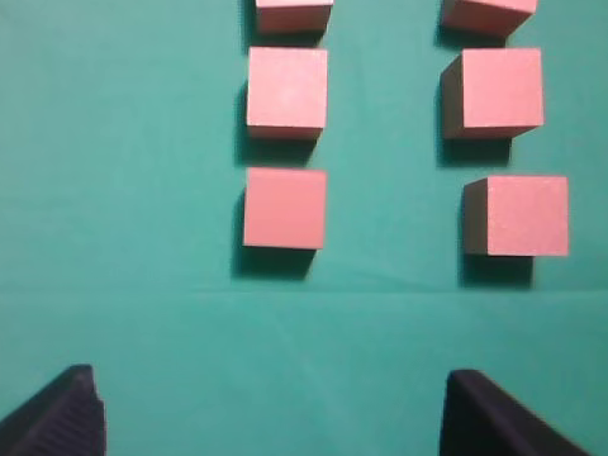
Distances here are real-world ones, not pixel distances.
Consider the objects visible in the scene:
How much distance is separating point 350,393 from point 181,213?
0.10m

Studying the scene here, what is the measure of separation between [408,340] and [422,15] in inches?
5.43

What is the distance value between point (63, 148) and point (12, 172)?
24 mm

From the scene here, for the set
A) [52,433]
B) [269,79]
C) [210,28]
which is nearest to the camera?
[52,433]

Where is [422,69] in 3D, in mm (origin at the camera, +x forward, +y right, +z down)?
(268, 50, -68)

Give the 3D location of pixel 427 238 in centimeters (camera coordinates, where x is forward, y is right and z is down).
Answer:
(26.4, 5.2, 0.5)

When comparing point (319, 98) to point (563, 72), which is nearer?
point (319, 98)

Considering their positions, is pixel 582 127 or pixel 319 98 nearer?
pixel 319 98

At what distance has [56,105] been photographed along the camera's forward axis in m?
0.26

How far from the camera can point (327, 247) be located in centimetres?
26.2

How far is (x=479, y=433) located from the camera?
0.333 ft

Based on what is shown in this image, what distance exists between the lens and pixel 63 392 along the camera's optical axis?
0.10 meters

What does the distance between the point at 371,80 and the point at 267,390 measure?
5.43 inches

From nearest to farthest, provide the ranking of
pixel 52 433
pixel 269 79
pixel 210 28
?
pixel 52 433 < pixel 269 79 < pixel 210 28

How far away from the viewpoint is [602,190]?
10.62 inches

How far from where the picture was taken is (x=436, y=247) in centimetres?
26.4

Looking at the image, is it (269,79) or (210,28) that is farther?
(210,28)

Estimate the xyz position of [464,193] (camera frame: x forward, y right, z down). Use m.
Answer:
(0.265, 0.067, -0.015)

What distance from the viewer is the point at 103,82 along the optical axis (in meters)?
0.26

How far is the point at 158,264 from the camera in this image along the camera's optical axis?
0.26 meters

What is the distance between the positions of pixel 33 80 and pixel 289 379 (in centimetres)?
16.6

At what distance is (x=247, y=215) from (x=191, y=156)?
47 mm

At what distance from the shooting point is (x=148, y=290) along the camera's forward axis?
0.26 metres
